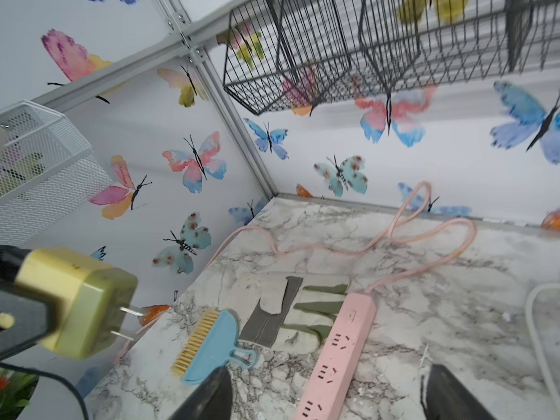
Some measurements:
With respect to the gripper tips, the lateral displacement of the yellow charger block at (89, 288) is 11 centimetres left.
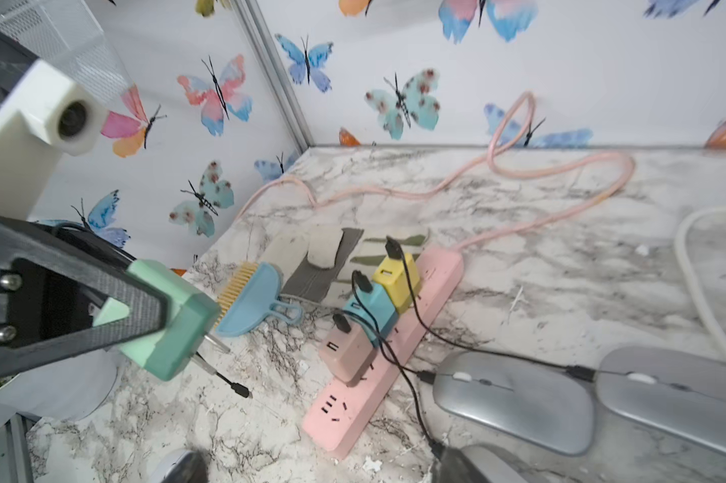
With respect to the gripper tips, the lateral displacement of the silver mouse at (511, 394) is 15 centimetres right.
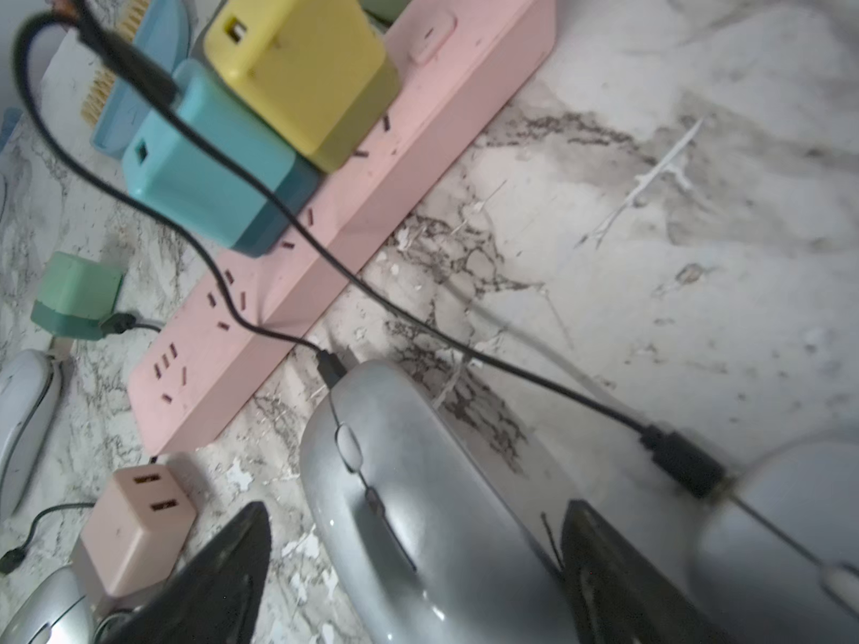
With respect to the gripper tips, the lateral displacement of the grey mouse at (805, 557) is 8 centimetres right.
